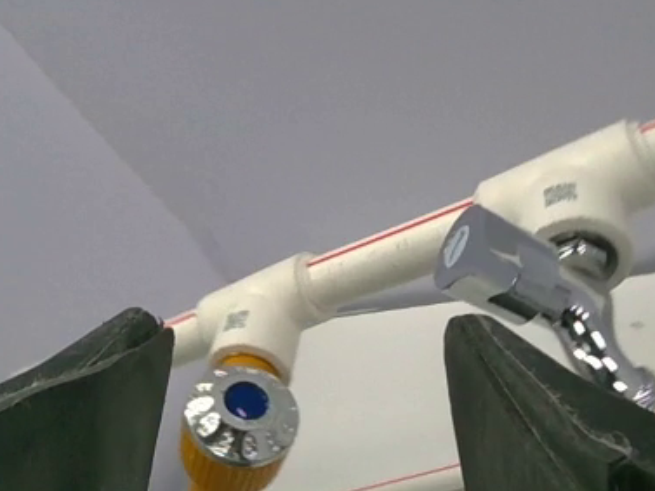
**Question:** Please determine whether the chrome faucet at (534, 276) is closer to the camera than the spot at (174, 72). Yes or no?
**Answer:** Yes

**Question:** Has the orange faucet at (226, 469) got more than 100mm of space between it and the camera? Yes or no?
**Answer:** Yes

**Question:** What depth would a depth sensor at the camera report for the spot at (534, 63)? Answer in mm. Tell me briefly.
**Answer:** About 666mm.

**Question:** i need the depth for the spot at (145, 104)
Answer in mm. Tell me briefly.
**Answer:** Somewhere near 893mm.

